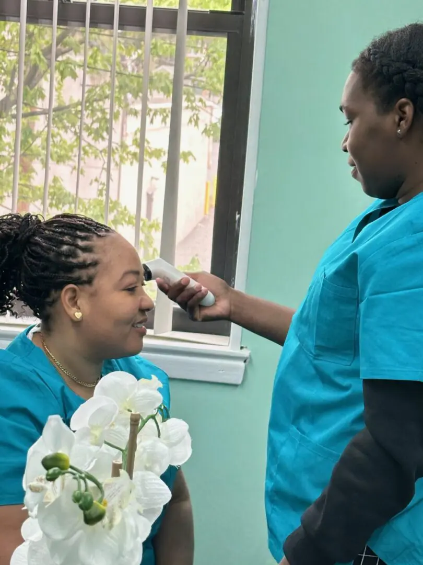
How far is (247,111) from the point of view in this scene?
1.58m

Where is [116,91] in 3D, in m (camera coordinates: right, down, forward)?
(-0.25, -0.49, 1.56)

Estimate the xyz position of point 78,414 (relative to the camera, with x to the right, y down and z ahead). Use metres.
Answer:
(-0.11, 0.11, 0.49)

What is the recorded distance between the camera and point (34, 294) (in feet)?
3.48

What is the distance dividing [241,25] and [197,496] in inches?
48.6

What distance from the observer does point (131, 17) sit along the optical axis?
1568mm

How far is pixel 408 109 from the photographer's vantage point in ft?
2.44

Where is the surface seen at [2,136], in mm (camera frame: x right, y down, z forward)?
(-563, -392, 1622)

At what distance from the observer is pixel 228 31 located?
157cm

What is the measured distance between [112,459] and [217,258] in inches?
47.0

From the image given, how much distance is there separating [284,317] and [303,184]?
400mm

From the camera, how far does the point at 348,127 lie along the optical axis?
141 cm

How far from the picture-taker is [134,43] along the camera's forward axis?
155 centimetres

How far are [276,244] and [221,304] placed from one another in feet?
1.00

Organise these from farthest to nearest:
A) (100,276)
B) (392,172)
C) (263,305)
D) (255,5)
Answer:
(255,5)
(263,305)
(100,276)
(392,172)

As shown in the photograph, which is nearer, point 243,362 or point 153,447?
point 153,447

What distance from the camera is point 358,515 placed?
2.33 ft

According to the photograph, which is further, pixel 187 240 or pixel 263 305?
pixel 187 240

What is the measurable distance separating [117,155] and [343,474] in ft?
3.67

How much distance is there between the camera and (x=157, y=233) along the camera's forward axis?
1.63 metres

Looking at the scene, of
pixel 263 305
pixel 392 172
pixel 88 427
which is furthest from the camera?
pixel 263 305

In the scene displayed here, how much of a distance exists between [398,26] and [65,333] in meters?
1.06

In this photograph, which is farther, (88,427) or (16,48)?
(16,48)
